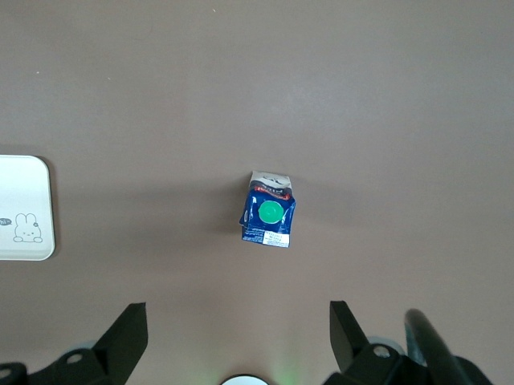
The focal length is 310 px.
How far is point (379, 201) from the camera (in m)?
0.65
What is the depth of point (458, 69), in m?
0.60
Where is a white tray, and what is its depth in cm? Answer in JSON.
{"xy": [26, 200], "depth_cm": 62.8}
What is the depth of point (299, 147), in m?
0.63
